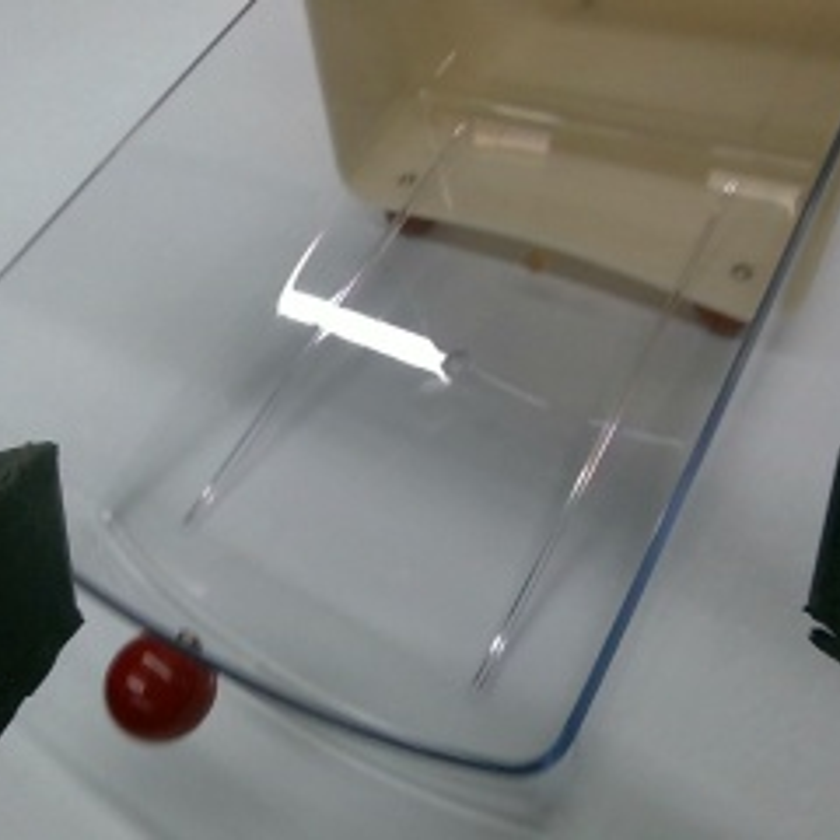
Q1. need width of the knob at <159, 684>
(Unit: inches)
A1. 0.7 inches

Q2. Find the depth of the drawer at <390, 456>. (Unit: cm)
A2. 18.4 centimetres

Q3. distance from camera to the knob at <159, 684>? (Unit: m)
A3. 0.116 metres

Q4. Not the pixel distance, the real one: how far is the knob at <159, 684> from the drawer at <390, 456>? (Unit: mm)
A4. 83 millimetres

